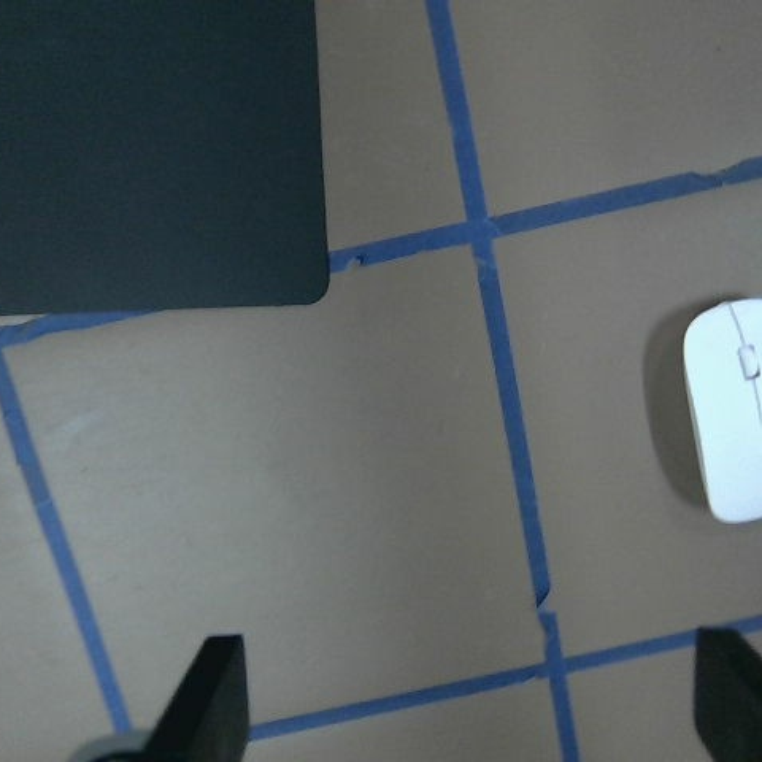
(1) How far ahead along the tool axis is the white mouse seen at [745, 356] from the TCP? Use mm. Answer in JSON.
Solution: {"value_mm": 192}
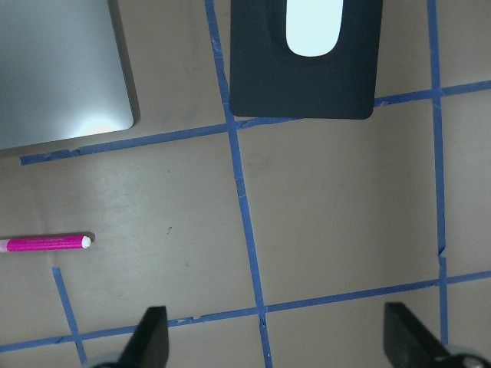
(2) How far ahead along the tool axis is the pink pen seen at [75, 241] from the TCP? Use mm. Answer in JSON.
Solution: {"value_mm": 265}
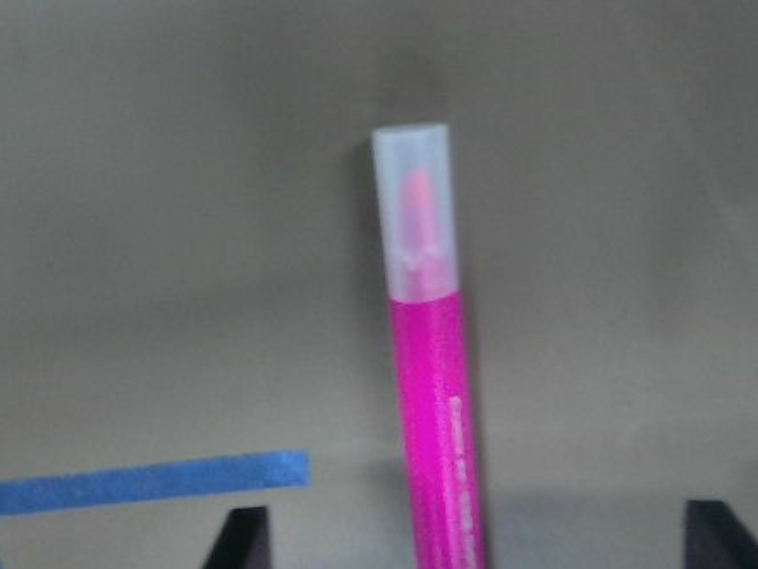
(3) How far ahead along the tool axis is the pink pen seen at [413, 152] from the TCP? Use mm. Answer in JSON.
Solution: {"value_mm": 14}
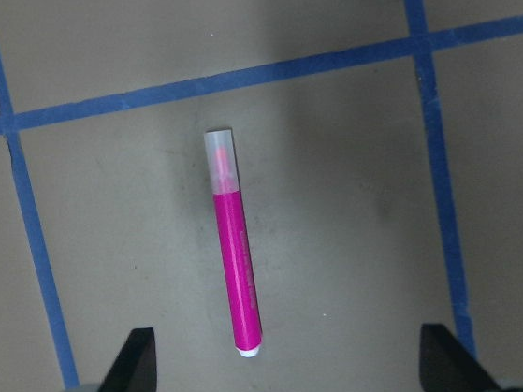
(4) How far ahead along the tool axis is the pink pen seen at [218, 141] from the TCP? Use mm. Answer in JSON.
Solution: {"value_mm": 89}
